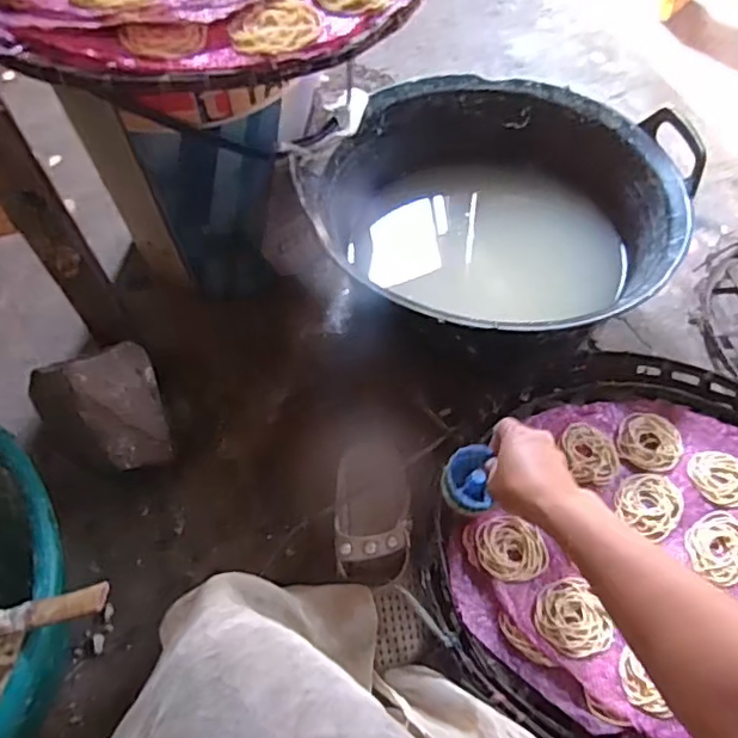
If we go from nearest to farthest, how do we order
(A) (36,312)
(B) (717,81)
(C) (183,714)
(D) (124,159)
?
(C) (183,714), (D) (124,159), (A) (36,312), (B) (717,81)

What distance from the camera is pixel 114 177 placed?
833mm

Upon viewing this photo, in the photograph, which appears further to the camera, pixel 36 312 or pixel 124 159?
pixel 36 312

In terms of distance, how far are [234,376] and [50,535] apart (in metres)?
0.341

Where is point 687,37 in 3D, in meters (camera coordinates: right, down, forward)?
(0.580, -0.581, 1.291)

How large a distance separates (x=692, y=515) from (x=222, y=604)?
0.469 metres

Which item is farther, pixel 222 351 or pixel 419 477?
pixel 222 351

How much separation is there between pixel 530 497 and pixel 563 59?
0.966 meters

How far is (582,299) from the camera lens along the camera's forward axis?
0.894 metres

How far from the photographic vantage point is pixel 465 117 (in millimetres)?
918

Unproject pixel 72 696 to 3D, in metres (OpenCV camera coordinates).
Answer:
(-0.290, 0.325, 0.624)

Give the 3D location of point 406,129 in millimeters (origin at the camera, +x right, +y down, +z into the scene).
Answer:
(51, -293, 909)

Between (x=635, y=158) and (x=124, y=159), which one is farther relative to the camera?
(x=635, y=158)

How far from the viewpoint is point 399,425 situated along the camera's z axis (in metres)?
0.769

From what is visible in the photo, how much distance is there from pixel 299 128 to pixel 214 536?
1.529 feet

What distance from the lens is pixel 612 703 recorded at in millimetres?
536

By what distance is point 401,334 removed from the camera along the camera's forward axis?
85.0cm

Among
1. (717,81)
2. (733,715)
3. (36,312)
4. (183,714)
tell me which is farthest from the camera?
(717,81)

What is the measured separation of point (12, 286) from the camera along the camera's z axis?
0.984 m

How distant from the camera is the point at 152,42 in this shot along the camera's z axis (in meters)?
0.542

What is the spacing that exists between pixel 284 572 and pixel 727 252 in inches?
28.30

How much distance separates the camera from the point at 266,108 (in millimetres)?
742

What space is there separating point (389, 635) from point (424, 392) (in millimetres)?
295
